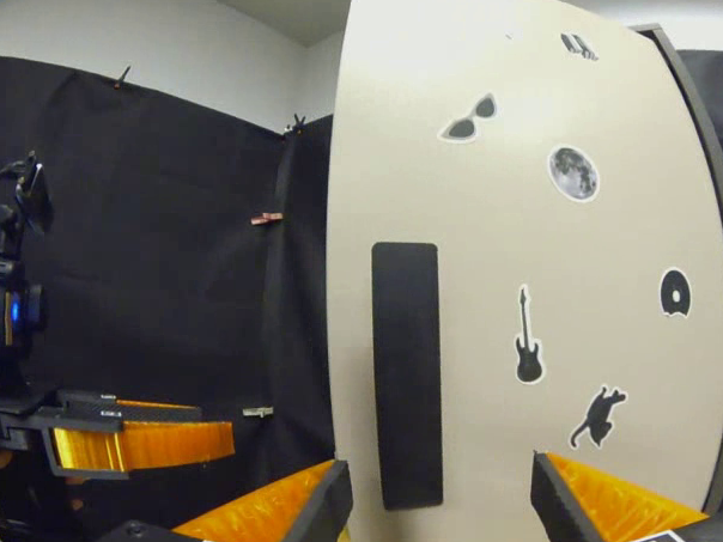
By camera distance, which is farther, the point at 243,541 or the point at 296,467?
the point at 296,467

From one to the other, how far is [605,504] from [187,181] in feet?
3.971

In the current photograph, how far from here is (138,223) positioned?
100.9 centimetres

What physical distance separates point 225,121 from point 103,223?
53.4 centimetres

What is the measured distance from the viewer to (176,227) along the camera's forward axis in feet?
3.299

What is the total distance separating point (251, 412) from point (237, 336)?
0.235m

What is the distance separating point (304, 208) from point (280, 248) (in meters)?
0.155

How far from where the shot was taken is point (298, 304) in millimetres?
1088

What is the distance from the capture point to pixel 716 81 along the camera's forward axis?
54.1cm

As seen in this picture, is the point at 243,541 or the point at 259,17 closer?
the point at 243,541

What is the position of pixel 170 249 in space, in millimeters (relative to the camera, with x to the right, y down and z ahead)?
(-542, -73, 987)

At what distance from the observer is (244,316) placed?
40.20 inches

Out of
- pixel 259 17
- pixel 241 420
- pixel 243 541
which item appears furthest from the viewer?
pixel 259 17

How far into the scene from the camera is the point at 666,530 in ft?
0.171

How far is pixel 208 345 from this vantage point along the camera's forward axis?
2.988 feet

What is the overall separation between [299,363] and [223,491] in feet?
1.538

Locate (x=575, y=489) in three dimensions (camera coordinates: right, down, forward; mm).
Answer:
(67, 83, 92)

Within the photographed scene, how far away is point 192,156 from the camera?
108.1 centimetres

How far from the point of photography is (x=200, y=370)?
2.927 feet

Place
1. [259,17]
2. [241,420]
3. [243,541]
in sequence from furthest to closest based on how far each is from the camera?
[259,17], [241,420], [243,541]

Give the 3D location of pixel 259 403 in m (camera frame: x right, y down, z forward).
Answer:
(-0.296, 0.407, 0.979)

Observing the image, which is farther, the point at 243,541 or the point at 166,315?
the point at 166,315

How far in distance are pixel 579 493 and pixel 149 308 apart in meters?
1.075
